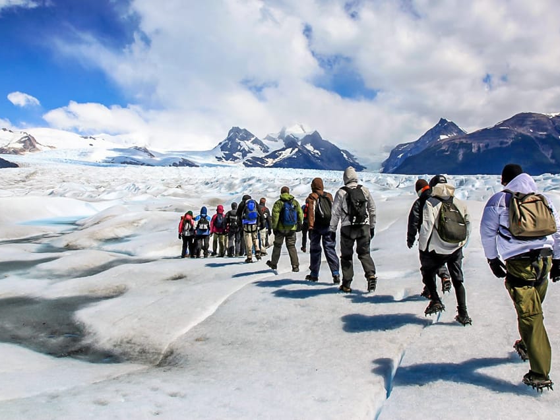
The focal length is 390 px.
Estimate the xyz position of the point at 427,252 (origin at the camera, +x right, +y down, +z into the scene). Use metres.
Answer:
(2.12, 0.61, 5.47)

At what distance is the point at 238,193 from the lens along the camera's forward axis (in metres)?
45.9

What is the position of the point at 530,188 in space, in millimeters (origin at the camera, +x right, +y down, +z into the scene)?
(2481, -215, 3699)

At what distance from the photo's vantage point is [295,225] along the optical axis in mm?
9158

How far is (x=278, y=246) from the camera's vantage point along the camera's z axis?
9451mm

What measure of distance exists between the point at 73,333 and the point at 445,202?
6.49 metres

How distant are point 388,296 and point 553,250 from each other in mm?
3402

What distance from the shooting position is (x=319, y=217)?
7792mm

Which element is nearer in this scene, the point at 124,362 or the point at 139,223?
the point at 124,362

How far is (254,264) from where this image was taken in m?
11.3

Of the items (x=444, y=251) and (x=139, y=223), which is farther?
(x=139, y=223)

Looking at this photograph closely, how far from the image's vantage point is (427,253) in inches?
215

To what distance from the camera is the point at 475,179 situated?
132ft

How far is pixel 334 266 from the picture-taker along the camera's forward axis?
7.78m

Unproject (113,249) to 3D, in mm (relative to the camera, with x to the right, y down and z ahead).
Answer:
(-7581, 1820, 18378)

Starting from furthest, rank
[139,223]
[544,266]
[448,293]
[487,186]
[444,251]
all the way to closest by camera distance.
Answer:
1. [487,186]
2. [139,223]
3. [448,293]
4. [444,251]
5. [544,266]

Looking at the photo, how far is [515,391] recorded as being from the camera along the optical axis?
3.64 metres

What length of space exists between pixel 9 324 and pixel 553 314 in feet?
30.0

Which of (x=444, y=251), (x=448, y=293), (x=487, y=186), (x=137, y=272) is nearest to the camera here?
(x=444, y=251)

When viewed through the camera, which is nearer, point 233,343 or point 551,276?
point 551,276

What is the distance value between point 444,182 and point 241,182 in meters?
47.4

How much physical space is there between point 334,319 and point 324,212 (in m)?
2.37

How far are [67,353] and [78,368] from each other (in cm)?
116
